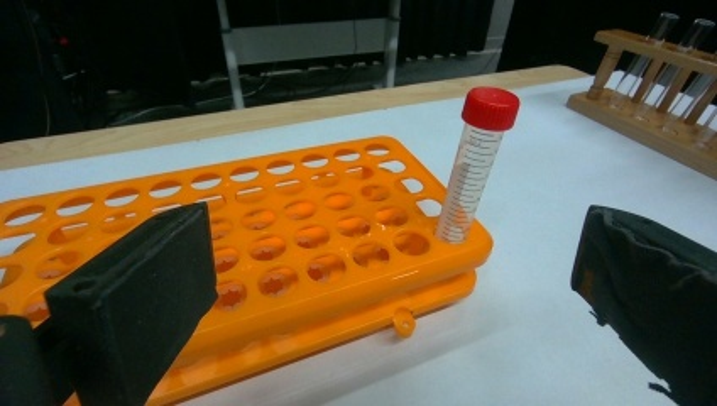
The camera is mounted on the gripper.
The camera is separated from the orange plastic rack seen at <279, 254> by 182 mm.
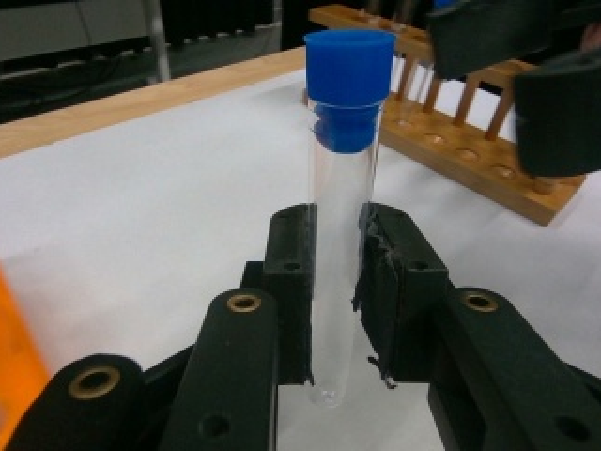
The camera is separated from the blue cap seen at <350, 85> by 61 mm.
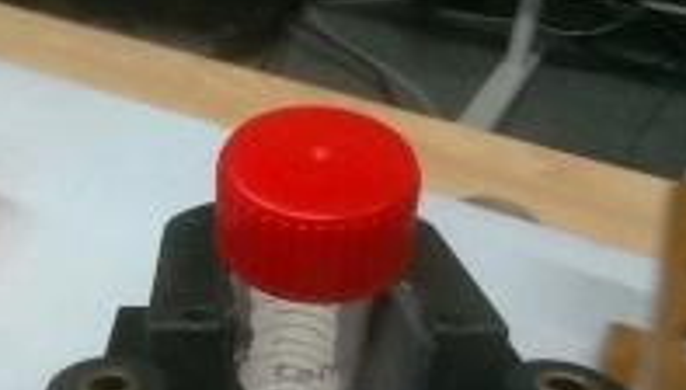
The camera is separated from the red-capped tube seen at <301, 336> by 84 mm.
